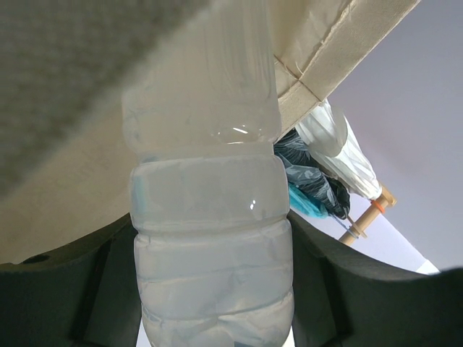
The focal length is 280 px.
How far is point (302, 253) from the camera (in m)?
0.10
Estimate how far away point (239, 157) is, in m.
0.10
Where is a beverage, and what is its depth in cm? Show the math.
Position in the image: (210, 239)
Endpoints: (130, 183), (284, 170)
Size in the image = √((284 − 130)² + (183 − 170)²) = 155 px
Real size ≈ 5.6 cm
Depth = focal length × real size / size in the image = 280 × 5.6 / 155 = 10.1 cm
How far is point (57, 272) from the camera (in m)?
0.06
